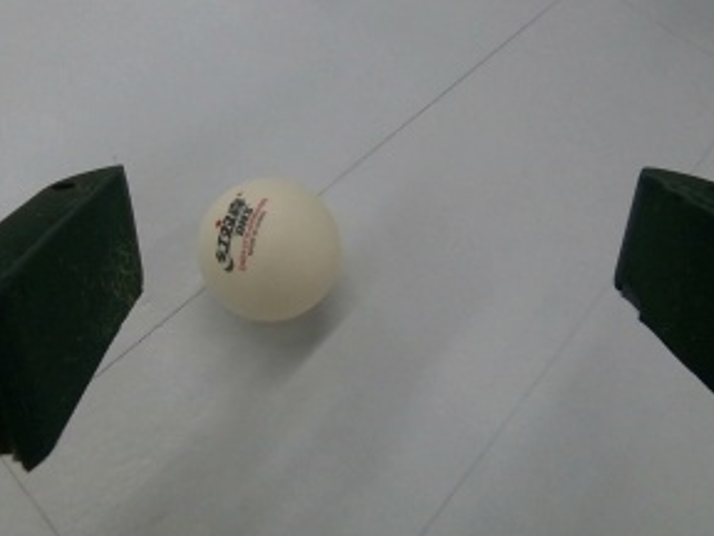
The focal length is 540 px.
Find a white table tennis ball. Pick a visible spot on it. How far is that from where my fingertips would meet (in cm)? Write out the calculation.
Where the fingertips would meet: at (367, 214), depth ≈ 10.8 cm
White table tennis ball: at (268, 239), depth ≈ 13.4 cm
Ahead = object depth − fingertip depth = 13.4 − 10.8 = 2.6 cm
Right of the fingertips ≈ -2.3 cm
Down from the fingertips ≈ 0.5 cm
Total distance = √(ahead² + right² + down²) = √(2.6² + (-2.3)² + 0.5²) = 3.5 cm
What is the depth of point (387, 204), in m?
0.19
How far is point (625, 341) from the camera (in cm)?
17.0
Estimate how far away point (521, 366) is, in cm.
16.3
